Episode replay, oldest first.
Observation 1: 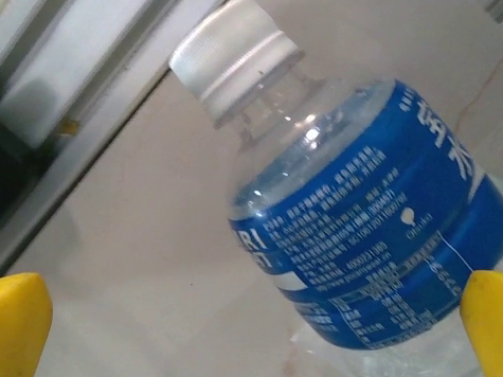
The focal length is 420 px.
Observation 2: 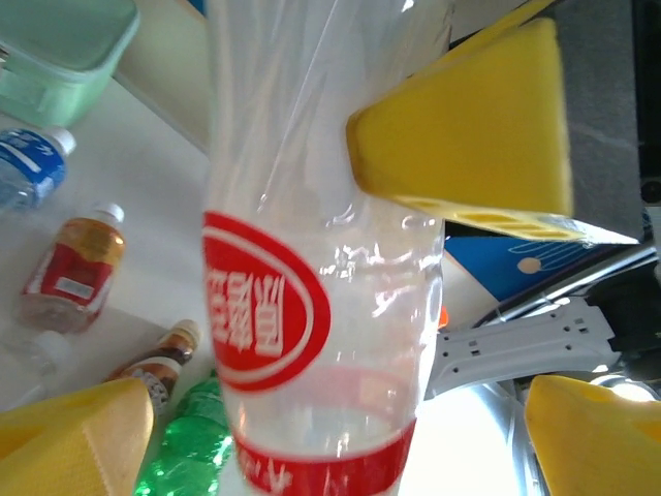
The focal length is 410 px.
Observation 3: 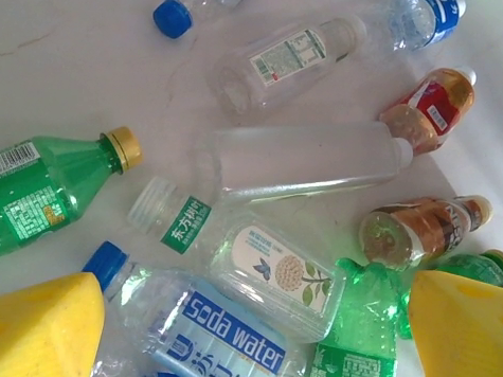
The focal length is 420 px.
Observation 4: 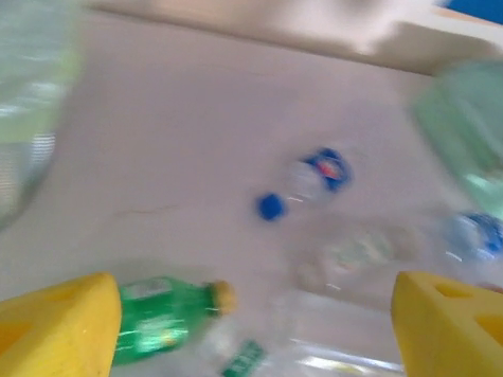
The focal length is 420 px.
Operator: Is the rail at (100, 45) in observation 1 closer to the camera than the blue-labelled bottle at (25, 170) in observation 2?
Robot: Yes.
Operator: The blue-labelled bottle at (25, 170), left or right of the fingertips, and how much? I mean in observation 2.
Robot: Left: 27.0 cm.
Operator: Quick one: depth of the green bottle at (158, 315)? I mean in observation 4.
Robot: 32.7 cm.
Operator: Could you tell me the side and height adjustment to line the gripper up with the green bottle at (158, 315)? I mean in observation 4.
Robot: Left: 7.4 cm, then down: 19.5 cm.
